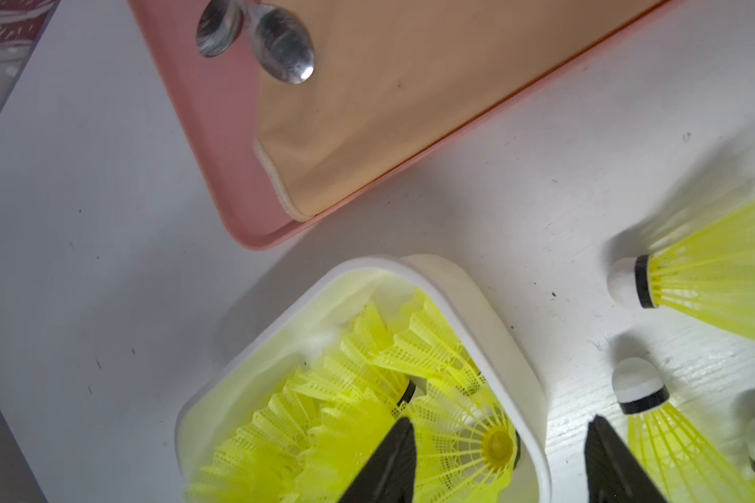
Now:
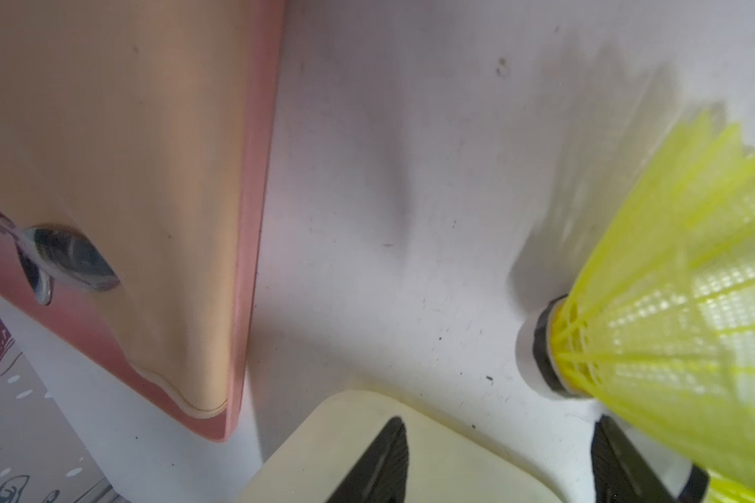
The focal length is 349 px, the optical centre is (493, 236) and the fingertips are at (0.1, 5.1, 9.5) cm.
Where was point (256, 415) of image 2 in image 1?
[301, 241]
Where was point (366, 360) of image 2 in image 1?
[467, 244]
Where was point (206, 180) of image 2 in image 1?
[479, 77]
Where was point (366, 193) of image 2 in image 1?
[567, 146]
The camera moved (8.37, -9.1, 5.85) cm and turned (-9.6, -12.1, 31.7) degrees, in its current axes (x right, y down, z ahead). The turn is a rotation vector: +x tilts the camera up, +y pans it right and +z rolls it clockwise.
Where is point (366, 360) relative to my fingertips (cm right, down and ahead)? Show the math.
Same point in image 1: (467, 244)
Lens distortion: small
Corrected for the turn = (467, 244) rotated by (9.6, 12.1, -31.7) degrees = (530, 180)
Parallax in y = 180 - 360 = -180 px
Pixels from centre = 180 - 236 = -56 px
Depth = (focal length * move down - pixels from centre * move ahead) / parallax = (349 * (-9.1) - (-56) * 5.85) / (-180) = (-3175.9 - (-327.6)) / (-180) = -2848.3 / (-180) = 15.8 cm
Right of the camera ≈ -5.8 cm
Down from the camera ≈ 5.3 cm
From the fingertips = (right, down, depth) - fingertips = (-5.8, 5.3, 15.8) - (0.1, 5.1, 9.5) = (-5.9, 0.2, 6.3) cm
Between the fingers? no
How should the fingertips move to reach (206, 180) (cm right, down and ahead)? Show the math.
Same point in image 1: (479, 77)
Lens distortion: small
Corrected for the turn = (479, 77) rotated by (9.6, 12.1, -31.7) degrees = (446, 20)
Parallax in x = 446 - 206 = 240 px
Pixels from centre = 446 - 493 = -47 px
Depth = (focal length * move right - pixels from centre * move ahead) / parallax = (349 * 8.37 - (-47) * 5.85) / 240 = (2921.13 - (-274.95)) / 240 = 3196.08 / 240 = 13.3 cm
Right of the camera = (x - centre x) * depth / focal length = (206 - 493) * 13.3 / 349 = -10.9 cm
Down from the camera = (y - centre y) * depth / focal length = (180 - 236) * 13.3 / 349 = -2.1 cm
From the fingertips = (right, down, depth) - fingertips = (-10.9, -2.1, 13.3) - (0.1, 5.1, 9.5) = (-11.0, -7.2, 3.8) cm
Between the fingers? no
